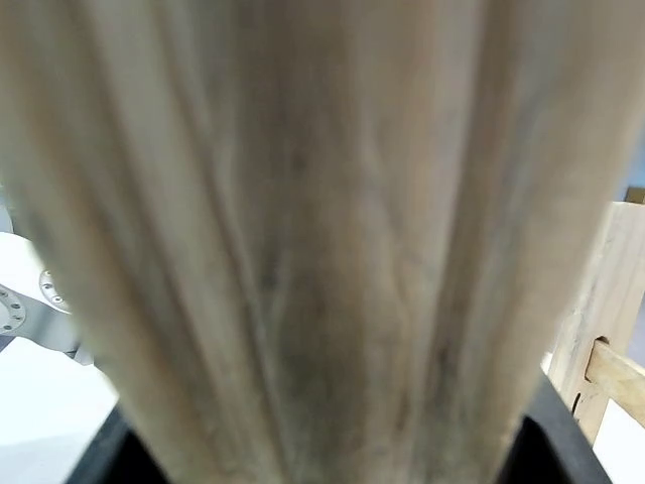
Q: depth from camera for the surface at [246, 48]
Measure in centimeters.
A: Approx. 4 cm.
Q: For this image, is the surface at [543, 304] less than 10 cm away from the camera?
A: Yes.
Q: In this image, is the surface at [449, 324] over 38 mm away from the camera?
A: Yes.
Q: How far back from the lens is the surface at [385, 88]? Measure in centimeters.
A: Approx. 4 cm.
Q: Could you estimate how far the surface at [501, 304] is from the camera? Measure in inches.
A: Approx. 2 in.
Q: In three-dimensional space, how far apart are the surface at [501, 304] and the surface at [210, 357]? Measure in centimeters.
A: Approx. 5 cm.
